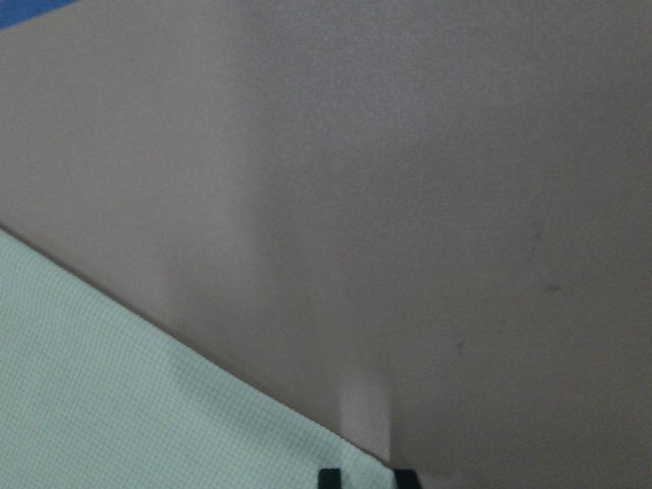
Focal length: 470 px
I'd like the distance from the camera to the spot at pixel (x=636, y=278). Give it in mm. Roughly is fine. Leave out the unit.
142
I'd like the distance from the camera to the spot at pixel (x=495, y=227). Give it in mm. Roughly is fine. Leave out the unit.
148
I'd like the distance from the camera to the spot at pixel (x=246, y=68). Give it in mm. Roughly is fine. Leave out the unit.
159
